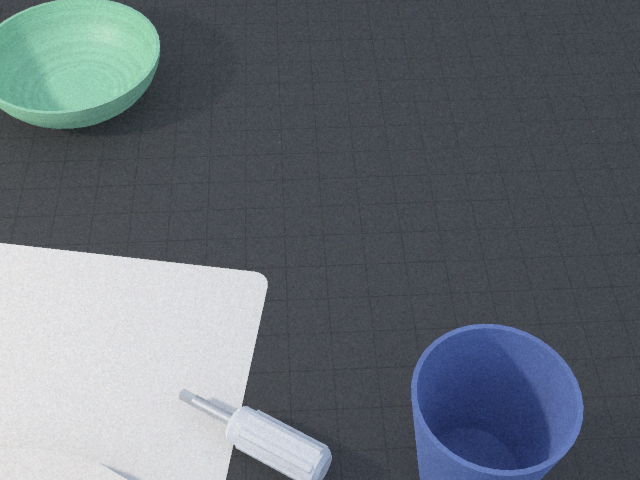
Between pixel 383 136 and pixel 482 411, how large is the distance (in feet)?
0.902

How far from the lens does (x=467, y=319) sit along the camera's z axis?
60.6 cm

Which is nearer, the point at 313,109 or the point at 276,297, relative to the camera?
the point at 276,297

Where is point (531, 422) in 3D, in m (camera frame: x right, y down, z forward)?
(0.125, 0.108, 0.508)

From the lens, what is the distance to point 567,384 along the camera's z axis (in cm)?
46.6

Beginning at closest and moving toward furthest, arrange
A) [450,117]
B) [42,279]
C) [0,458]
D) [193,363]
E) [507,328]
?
[507,328]
[0,458]
[193,363]
[42,279]
[450,117]

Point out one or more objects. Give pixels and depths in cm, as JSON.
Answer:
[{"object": "bowl", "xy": [75, 62], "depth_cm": 77.4}, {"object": "cup", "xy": [493, 406], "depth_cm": 52.8}]

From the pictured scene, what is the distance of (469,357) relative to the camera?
500 mm

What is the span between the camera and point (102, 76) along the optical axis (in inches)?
30.07

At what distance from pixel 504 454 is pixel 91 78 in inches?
18.86

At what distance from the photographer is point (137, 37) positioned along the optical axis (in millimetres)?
762

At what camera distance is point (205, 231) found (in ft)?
2.150

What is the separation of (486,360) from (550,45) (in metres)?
0.410

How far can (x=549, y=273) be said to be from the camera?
632mm

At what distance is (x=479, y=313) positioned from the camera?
1.998 ft

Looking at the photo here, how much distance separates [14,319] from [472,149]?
38.3 centimetres

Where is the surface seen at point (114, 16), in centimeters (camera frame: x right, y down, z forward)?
(-18.4, -20.0, 76.8)

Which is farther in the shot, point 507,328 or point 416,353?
point 416,353
